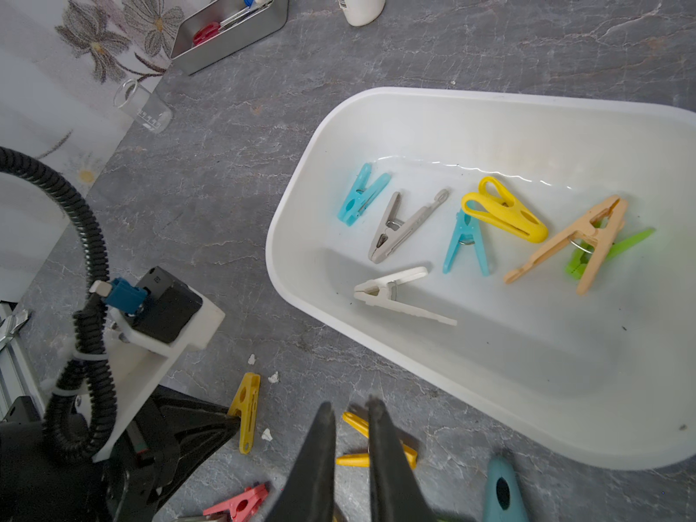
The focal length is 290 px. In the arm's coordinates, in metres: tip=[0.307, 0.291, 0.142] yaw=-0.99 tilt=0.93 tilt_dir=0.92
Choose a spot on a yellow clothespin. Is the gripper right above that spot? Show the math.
Yellow clothespin: at (358, 459)
Going straight down, the gripper lands at: (421, 403)
Offset right in the image ~ -0.046 m
Offset up in the image ~ -0.035 m
Image right, in the arm's axes = (cos(yaw), sin(yaw)) = (cos(-0.99), sin(-0.99)) = (0.549, -0.836)
Image up, in the arm's axes = (-sin(yaw), cos(yaw)) = (0.836, 0.549)
Move = offset right * image right + offset up * image up = -0.046 * (0.549, -0.836) + (-0.035) * (0.836, 0.549) = (-0.055, 0.019) m
Goal = tip + move = (0.307, 0.291) + (-0.055, 0.019) = (0.252, 0.310) m
Length of the move = sqrt((-0.055)**2 + 0.019**2) = 0.058 m
Lined up (within 0.02 m)? 0.058 >= 0.02, so no
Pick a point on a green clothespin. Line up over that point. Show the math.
Green clothespin: at (575, 267)
Going straight down, the gripper lands at: (421, 403)
Offset right in the image ~ 0.104 m
Offset up in the image ~ 0.075 m
Image right, in the arm's axes = (cos(yaw), sin(yaw)) = (cos(-0.99), sin(-0.99)) = (0.549, -0.836)
Image up, in the arm's axes = (-sin(yaw), cos(yaw)) = (0.836, 0.549)
Move = offset right * image right + offset up * image up = 0.104 * (0.549, -0.836) + 0.075 * (0.836, 0.549) = (0.120, -0.046) m
Goal = tip + move = (0.307, 0.291) + (0.120, -0.046) = (0.427, 0.245) m
Length of the move = sqrt(0.120**2 + (-0.046)**2) = 0.129 m
Lined up already (within 0.02 m)? 0.129 >= 0.02, so no
